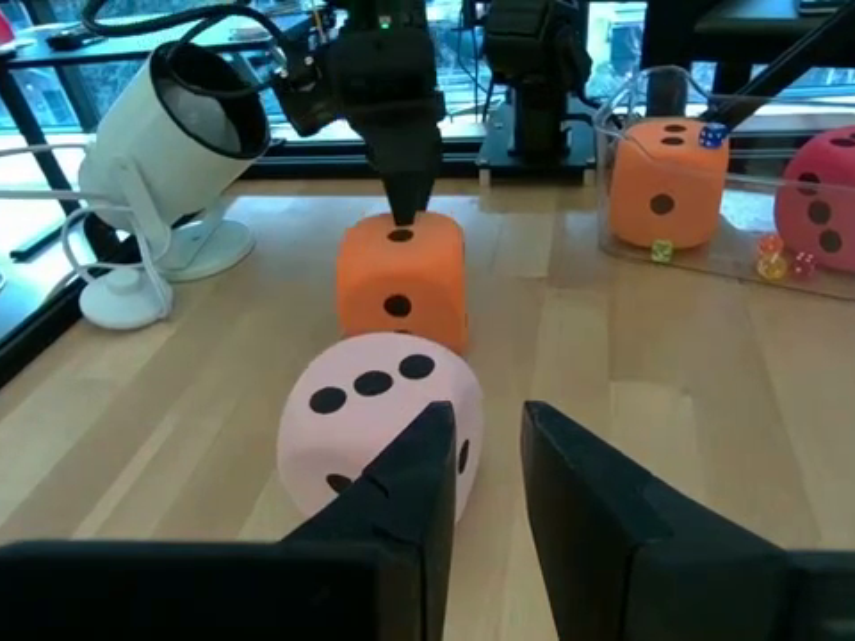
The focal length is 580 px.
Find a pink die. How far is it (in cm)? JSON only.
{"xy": [380, 374], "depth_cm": 27.0}
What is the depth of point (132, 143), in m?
0.460
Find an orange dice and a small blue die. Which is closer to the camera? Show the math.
Orange dice: at (399, 267), depth ≈ 36.2 cm
Small blue die: at (713, 132), depth ≈ 42.8 cm
Comparison: 36.2 < 42.8
Closer to the camera: orange dice
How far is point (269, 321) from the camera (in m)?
0.468
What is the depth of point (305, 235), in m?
0.583
